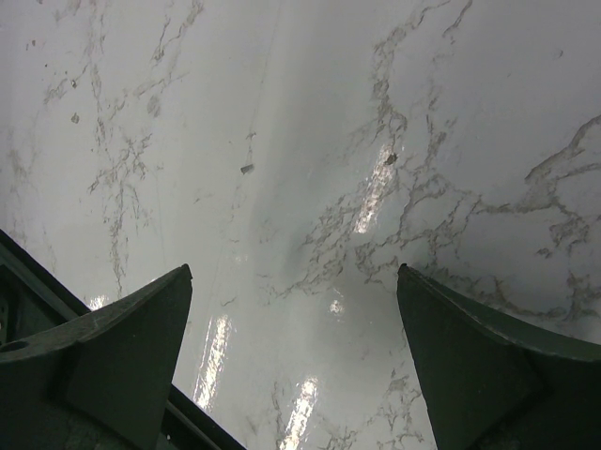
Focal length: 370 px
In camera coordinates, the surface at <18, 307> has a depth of 35.2 cm.
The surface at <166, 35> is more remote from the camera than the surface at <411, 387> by 5.9 cm.
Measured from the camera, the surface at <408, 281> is 13.5 cm away.
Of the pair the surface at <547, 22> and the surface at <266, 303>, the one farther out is the surface at <266, 303>.
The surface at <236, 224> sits 19.9 cm from the camera.
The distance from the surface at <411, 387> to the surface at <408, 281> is 5.3 cm.
